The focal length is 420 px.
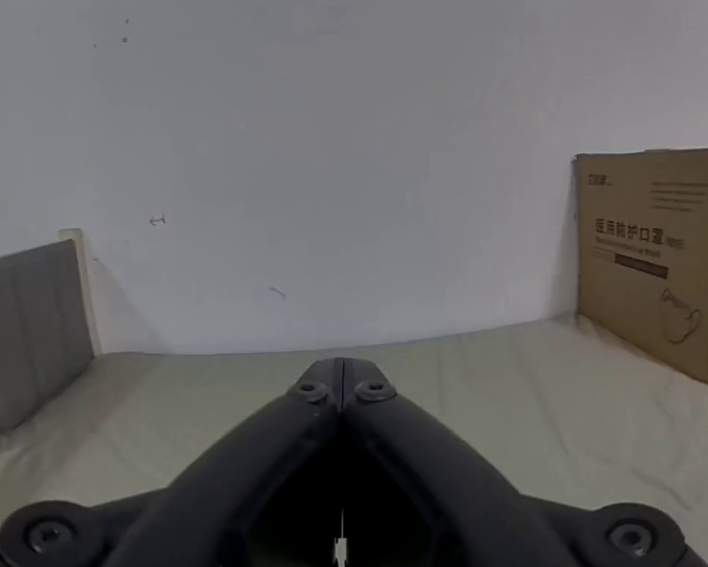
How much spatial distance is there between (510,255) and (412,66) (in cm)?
63.1

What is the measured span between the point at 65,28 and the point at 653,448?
180.5cm

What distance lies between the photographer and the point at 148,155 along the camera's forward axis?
3.512 feet

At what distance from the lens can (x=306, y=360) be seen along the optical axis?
1146 mm

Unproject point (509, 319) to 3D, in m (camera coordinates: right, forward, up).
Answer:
(0.481, 1.278, -0.128)

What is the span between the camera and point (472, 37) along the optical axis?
3.446ft

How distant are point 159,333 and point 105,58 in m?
0.847

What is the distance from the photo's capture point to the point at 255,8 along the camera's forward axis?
98.6 centimetres

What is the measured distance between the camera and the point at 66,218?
109.3 centimetres

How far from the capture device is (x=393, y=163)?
1.130m

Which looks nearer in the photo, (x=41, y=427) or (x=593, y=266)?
(x=41, y=427)

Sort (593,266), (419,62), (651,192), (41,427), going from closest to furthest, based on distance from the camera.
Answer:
1. (41,427)
2. (651,192)
3. (419,62)
4. (593,266)

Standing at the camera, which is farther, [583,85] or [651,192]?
[583,85]

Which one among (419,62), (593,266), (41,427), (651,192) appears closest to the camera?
(41,427)

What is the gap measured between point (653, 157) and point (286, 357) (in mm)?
1083

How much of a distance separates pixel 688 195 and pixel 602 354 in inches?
17.31

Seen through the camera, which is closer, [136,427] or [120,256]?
[136,427]

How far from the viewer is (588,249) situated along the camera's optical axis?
118.2cm

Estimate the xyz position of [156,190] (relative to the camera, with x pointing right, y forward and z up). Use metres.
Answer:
(-0.563, 1.098, 0.244)

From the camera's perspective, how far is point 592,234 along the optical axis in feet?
3.759

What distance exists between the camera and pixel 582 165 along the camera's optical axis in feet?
3.737

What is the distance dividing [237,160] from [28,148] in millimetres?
714

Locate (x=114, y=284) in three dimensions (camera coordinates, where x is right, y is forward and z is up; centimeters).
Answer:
(-71.8, 115.5, -3.5)
